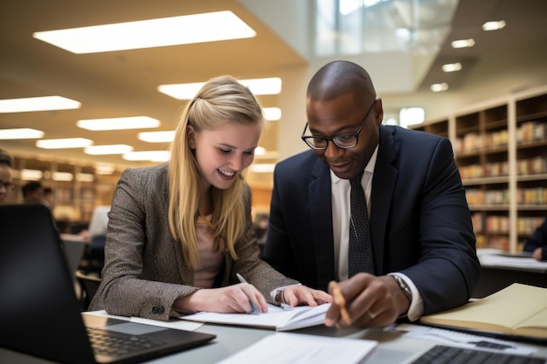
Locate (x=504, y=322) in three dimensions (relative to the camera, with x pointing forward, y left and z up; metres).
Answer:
(1.02, -0.47, -0.29)

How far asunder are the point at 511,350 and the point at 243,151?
1.01 meters

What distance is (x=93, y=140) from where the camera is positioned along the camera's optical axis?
12.3 meters

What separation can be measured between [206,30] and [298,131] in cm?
194

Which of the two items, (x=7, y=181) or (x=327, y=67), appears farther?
(x=7, y=181)

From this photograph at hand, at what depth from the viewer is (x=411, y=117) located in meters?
9.52

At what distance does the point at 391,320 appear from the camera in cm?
105

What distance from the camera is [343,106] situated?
1.50 metres

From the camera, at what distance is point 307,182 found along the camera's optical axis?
1822 millimetres

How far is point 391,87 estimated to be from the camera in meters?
8.60

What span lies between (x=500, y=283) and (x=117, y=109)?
24.8ft

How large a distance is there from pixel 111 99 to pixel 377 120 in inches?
300

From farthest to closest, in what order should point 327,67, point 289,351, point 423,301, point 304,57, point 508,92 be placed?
point 508,92
point 304,57
point 327,67
point 423,301
point 289,351

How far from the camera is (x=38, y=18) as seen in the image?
17.2 feet

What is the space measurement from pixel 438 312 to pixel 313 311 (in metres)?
0.30

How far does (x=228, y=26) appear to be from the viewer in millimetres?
5434

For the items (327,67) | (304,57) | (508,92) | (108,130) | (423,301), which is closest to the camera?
(423,301)

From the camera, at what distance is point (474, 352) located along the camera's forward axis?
2.85 ft

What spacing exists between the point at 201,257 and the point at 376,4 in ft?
22.8

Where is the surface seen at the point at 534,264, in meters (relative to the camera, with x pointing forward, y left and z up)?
(2.88, -1.49, -0.47)

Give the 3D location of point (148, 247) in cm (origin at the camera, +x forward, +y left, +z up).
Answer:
(157, 39, -20)

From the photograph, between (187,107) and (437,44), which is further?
(437,44)

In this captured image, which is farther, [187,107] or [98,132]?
[98,132]
